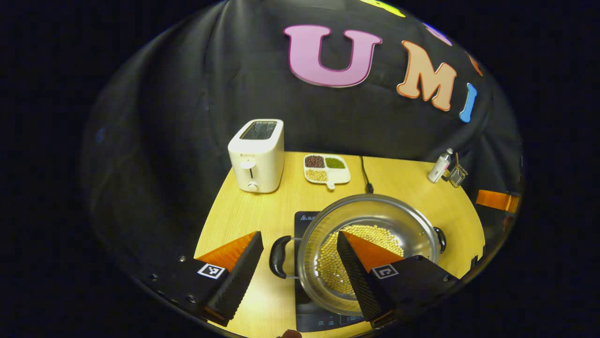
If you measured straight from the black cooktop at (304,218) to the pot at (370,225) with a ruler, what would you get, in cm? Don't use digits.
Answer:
fourteen centimetres
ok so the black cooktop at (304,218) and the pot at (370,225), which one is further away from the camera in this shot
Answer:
the black cooktop
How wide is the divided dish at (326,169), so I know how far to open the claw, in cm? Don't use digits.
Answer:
sixteen centimetres
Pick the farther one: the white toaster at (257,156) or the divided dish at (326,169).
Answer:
the divided dish
